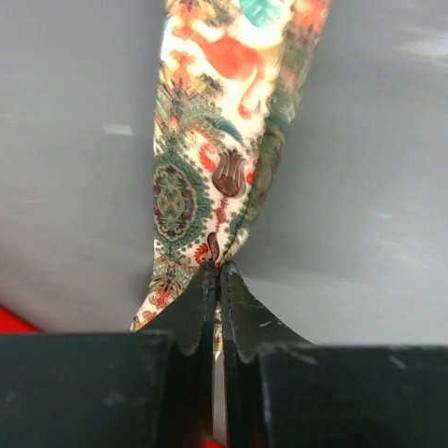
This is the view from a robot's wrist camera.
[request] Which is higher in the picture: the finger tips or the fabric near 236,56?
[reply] the fabric near 236,56
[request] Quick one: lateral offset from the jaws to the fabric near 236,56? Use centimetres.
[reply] 0.4 to the right
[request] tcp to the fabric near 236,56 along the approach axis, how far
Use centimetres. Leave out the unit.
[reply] 2.0
